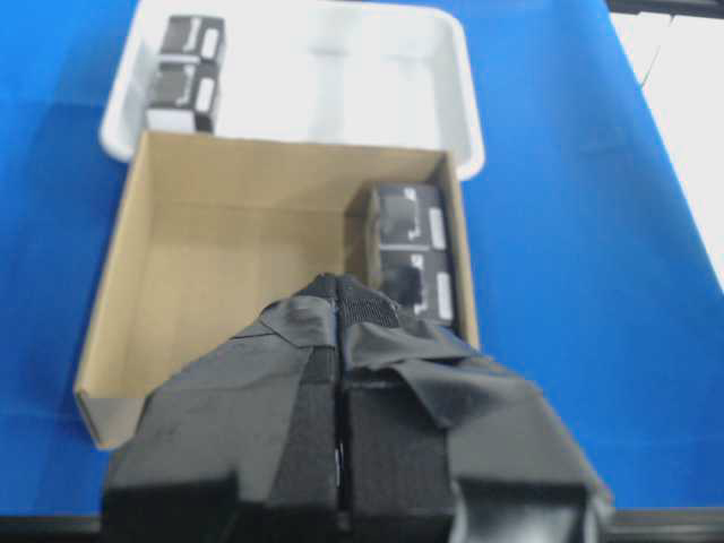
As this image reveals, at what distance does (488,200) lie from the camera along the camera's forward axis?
569mm

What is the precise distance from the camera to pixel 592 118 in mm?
641

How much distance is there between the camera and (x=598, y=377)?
479mm

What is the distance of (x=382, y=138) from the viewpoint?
0.599 meters

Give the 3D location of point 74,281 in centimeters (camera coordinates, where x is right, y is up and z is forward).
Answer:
(-18.5, -1.0, 48.4)

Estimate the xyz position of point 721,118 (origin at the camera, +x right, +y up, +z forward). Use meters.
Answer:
(0.387, 0.155, 0.744)

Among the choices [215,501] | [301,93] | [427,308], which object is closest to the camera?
[215,501]

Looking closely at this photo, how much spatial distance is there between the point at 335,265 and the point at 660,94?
1.510ft

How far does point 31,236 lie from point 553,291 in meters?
0.372

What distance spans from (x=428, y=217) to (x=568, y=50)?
319 millimetres

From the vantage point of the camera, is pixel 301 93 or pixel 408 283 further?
pixel 301 93

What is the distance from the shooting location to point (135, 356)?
1.490ft

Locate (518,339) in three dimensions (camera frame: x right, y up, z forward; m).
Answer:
(0.116, -0.050, 0.491)

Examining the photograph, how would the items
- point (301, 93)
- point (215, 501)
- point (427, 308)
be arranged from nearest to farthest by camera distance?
1. point (215, 501)
2. point (427, 308)
3. point (301, 93)

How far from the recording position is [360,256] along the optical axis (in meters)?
0.523

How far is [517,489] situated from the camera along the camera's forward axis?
84mm

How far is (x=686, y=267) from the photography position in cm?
54.5

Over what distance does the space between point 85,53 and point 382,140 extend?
27.2 centimetres

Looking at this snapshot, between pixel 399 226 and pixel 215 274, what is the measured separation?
0.433 feet

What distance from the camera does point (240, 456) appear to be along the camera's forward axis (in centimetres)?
8.9

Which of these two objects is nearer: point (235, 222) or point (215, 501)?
point (215, 501)

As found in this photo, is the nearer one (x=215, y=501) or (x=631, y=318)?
(x=215, y=501)

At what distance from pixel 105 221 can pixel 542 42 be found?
1.478 ft
